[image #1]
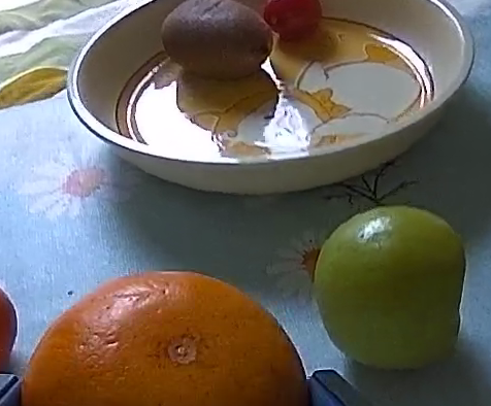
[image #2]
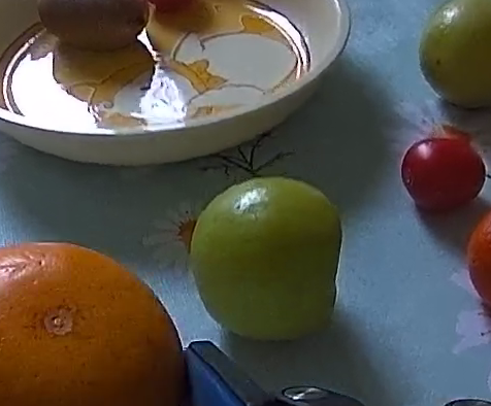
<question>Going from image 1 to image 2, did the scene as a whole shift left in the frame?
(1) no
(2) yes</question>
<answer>2</answer>
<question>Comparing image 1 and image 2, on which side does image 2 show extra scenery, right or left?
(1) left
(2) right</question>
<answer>2</answer>
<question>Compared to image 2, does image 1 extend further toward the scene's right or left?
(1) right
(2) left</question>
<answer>2</answer>
